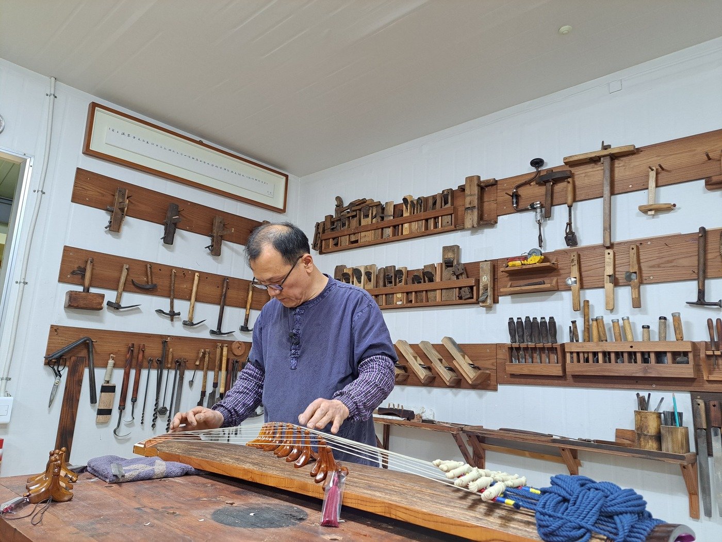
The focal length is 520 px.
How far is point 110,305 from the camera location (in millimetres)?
4051

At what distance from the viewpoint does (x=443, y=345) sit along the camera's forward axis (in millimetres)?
4035

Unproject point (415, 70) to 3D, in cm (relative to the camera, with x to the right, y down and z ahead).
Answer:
(39, -141, 366)

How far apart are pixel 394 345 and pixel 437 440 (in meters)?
0.83

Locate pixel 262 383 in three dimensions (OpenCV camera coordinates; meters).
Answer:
(-0.49, 0.56, 2.58)

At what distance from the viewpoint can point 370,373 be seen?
6.87 ft

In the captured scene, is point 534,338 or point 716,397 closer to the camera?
point 716,397

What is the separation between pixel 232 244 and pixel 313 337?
2934mm

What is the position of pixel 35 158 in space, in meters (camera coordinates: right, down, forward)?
(-2.40, -0.83, 3.81)

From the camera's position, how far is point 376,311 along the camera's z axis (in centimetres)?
230

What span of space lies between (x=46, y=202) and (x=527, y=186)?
11.7 feet

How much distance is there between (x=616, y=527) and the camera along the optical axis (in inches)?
39.7

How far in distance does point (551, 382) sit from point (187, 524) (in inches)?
108

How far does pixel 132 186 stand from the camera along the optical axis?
4316mm

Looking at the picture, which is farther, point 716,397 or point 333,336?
point 716,397

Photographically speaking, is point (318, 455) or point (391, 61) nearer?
point (318, 455)

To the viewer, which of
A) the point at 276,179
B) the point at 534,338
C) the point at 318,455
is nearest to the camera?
the point at 318,455

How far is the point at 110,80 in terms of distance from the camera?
395 cm

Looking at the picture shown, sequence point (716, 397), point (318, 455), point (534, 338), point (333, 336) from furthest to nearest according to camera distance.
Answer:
1. point (534, 338)
2. point (716, 397)
3. point (333, 336)
4. point (318, 455)

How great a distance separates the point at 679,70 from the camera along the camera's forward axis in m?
3.29

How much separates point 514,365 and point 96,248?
327cm

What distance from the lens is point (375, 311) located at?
7.54 ft

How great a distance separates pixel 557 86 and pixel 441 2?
4.17 ft
